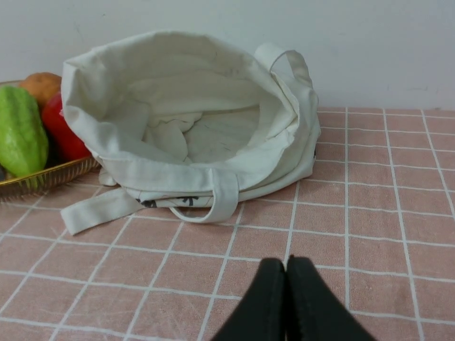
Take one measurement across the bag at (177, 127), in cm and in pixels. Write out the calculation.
Actual size ≈ 22.2 cm
Endpoints: (77, 136), (316, 116)
Size in the image = √((316 - 77)² + (136 - 116)²) = 240 px
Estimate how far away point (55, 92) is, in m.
0.479
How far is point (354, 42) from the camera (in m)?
0.519
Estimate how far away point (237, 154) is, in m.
0.448
